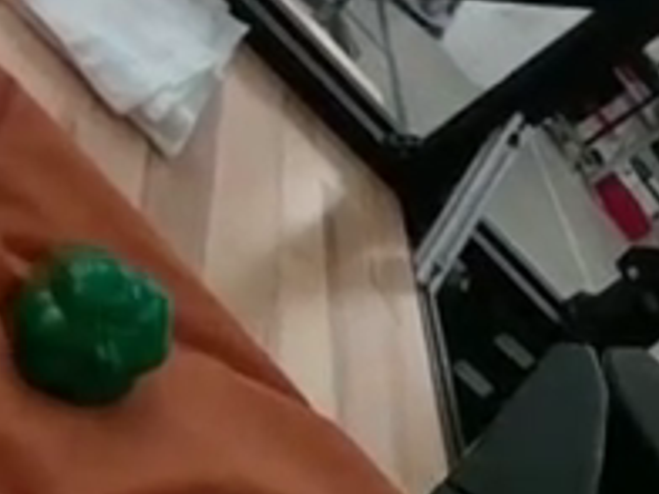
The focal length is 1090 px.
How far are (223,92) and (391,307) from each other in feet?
0.571

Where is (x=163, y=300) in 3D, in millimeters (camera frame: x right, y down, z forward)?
(-54, 18, 385)

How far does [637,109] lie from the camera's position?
4312mm

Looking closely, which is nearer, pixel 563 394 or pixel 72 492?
pixel 563 394

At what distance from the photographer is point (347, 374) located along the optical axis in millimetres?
592

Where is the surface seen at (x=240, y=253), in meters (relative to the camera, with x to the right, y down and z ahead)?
(-0.044, 0.003, 0.583)

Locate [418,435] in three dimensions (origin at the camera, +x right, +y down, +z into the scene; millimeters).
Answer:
(52, 105, 614)

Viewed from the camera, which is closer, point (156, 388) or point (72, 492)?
point (72, 492)

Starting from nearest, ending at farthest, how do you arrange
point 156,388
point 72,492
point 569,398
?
point 569,398 → point 72,492 → point 156,388

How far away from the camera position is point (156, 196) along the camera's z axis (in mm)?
544

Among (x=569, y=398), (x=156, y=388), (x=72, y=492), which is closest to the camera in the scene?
(x=569, y=398)

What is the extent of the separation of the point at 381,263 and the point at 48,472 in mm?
443

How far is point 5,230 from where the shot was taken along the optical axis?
41.3 centimetres

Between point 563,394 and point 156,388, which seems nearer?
point 563,394

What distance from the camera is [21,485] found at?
0.323 meters

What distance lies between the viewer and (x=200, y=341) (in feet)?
1.474

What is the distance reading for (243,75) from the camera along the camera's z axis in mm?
762

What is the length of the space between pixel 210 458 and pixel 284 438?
54 mm

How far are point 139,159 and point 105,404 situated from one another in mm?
207

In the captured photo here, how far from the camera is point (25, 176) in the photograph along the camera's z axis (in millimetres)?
432

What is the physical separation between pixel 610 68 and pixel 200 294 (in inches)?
18.85

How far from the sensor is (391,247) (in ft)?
2.591

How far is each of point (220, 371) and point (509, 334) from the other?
58.0cm
